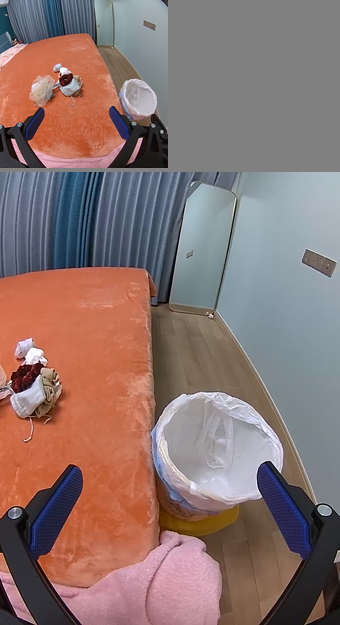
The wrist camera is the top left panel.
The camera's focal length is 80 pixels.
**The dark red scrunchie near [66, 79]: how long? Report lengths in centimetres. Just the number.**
8.4

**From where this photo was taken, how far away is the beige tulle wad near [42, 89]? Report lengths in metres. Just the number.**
0.399

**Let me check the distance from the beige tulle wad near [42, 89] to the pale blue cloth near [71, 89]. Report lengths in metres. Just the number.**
0.161

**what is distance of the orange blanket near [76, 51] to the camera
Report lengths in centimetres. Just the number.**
77.1

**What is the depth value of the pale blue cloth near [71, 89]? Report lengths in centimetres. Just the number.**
39.4

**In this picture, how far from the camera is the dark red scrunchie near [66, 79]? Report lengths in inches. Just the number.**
16.6

